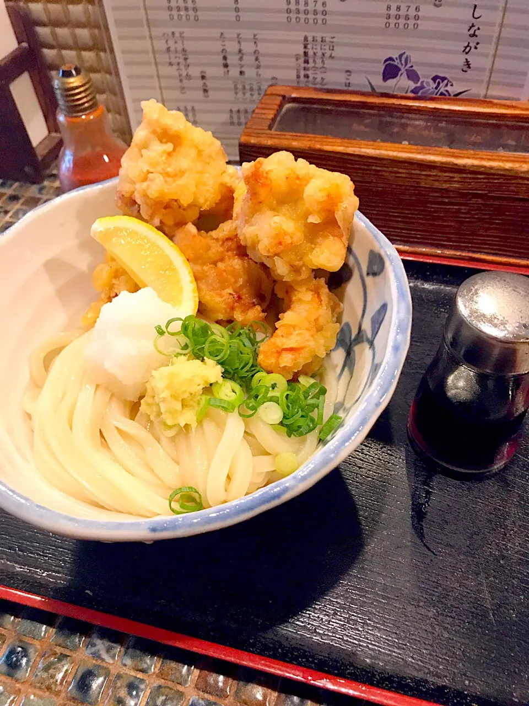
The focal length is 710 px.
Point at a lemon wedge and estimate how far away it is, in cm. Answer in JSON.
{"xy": [148, 258], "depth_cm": 36.1}
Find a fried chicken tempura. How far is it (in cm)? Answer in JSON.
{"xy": [294, 215], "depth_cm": 34.1}
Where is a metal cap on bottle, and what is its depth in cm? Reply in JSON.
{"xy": [75, 91], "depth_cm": 44.6}
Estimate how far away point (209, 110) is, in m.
0.526
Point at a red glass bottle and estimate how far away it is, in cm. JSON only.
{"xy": [83, 132], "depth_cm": 48.1}
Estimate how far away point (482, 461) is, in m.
0.358
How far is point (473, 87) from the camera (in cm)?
46.9
